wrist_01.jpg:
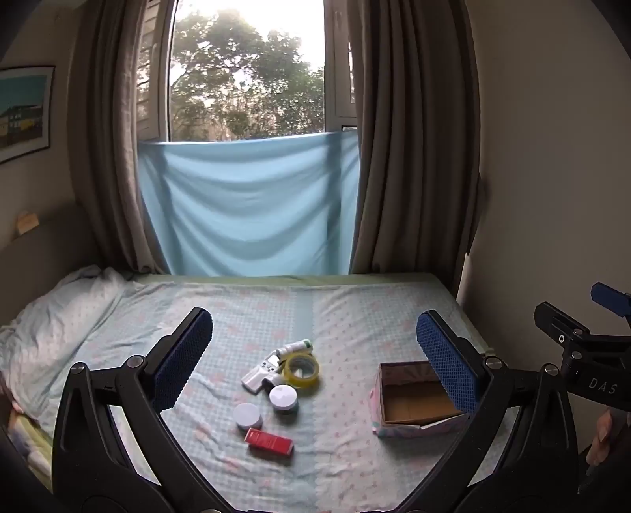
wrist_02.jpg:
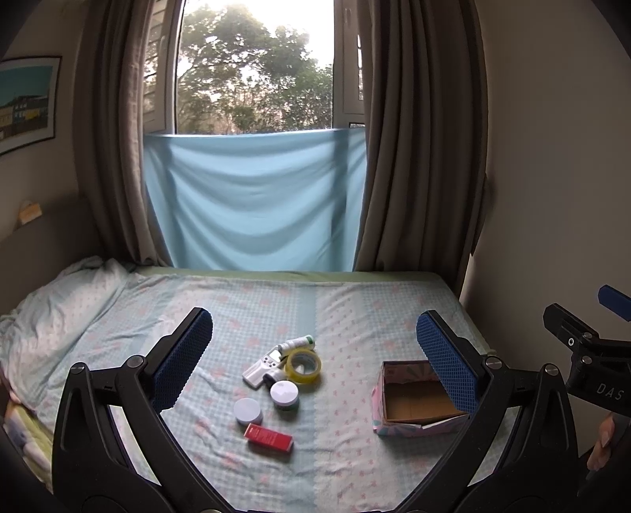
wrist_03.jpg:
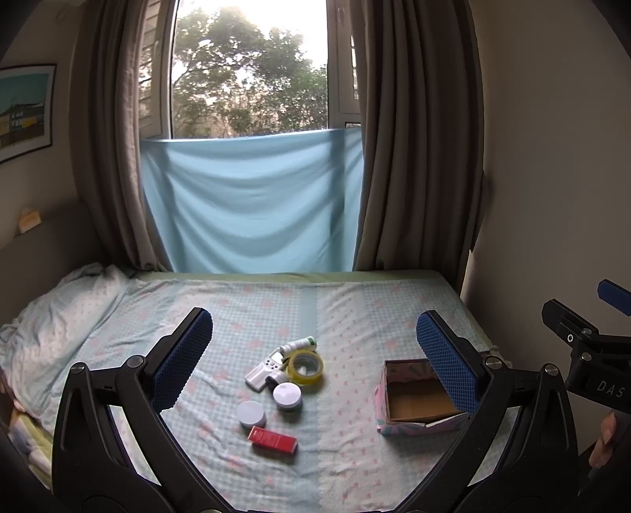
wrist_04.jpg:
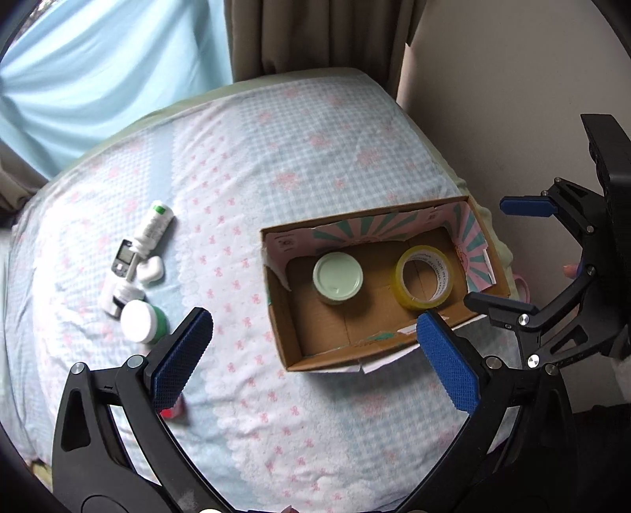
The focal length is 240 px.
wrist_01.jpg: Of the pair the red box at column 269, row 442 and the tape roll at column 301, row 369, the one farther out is the tape roll.
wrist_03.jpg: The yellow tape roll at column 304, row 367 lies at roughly 0.636m from the camera.
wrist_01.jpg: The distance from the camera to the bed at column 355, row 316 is 0.852m.
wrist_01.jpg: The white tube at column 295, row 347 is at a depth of 0.675m.
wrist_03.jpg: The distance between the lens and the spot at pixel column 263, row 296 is 0.943m.
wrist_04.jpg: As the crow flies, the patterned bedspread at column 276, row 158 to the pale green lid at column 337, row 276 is 0.275m.
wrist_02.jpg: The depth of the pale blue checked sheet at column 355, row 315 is 0.836m.
